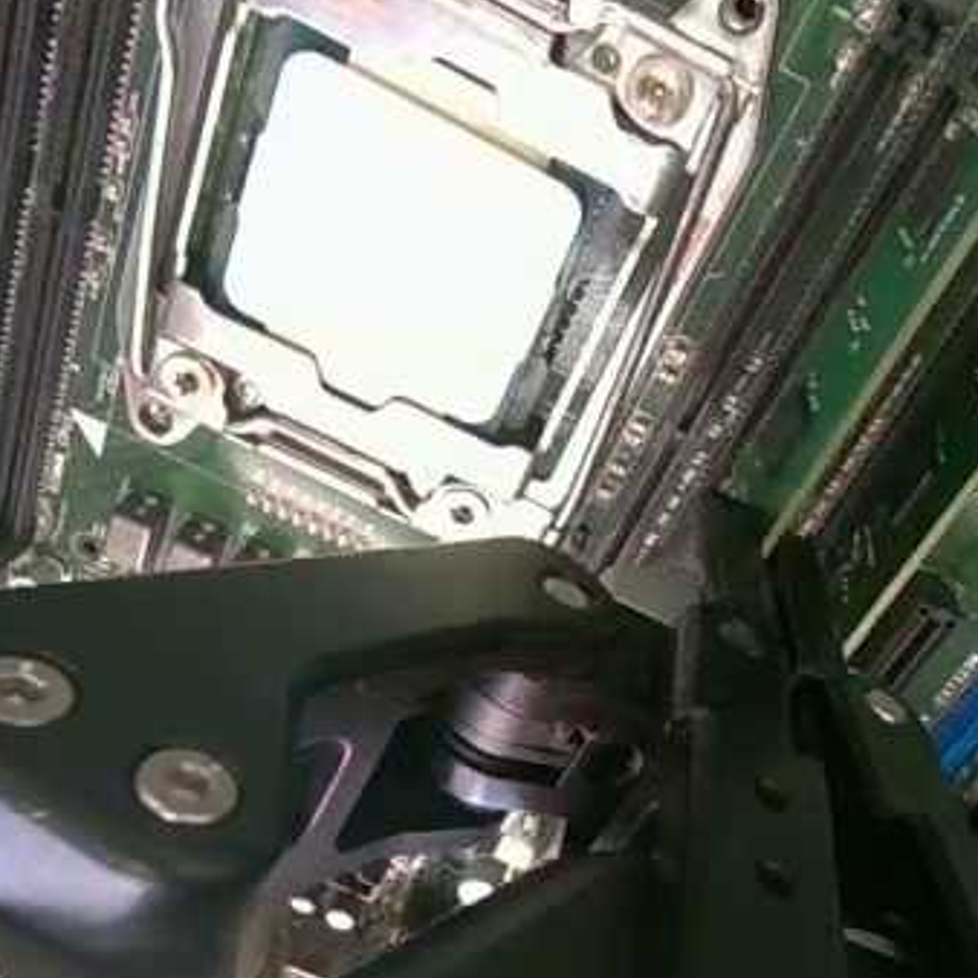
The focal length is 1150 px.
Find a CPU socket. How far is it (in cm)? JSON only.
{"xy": [467, 172], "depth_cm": 15.1}
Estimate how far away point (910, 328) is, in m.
0.147
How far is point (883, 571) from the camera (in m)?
0.154
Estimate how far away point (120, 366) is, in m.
0.181
